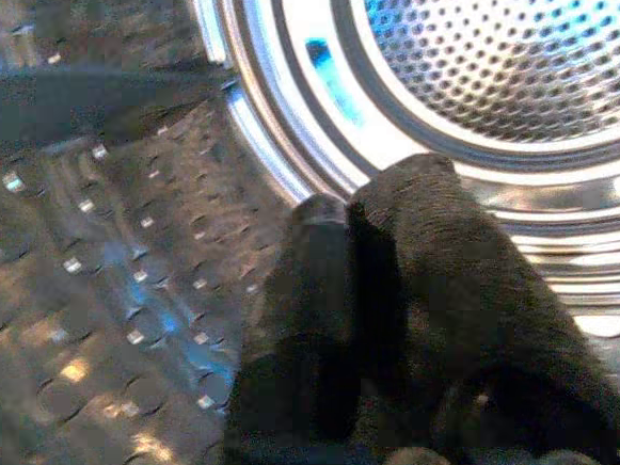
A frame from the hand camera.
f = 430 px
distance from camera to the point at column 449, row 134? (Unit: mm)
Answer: Maybe 438 mm.
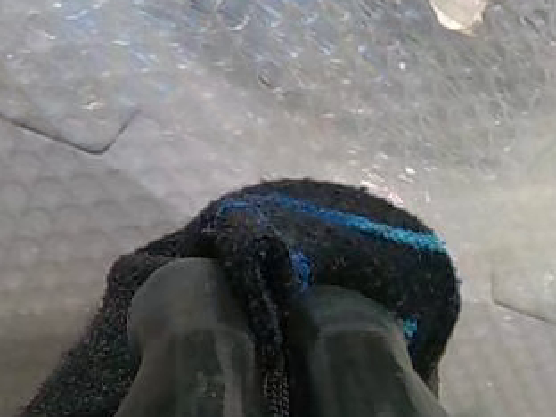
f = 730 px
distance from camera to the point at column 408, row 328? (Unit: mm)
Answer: Maybe 110 mm.
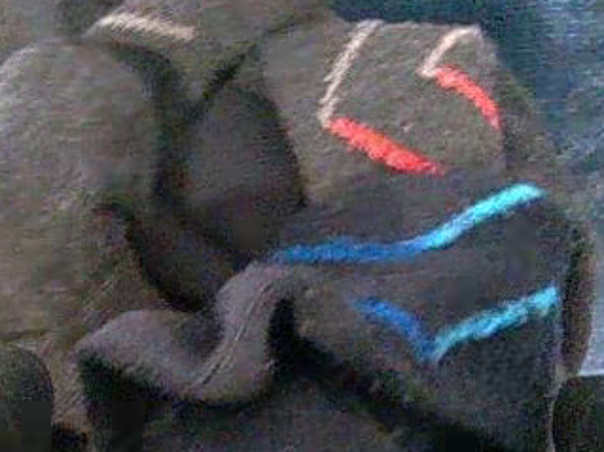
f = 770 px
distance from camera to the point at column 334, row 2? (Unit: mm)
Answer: Maybe 161 mm.
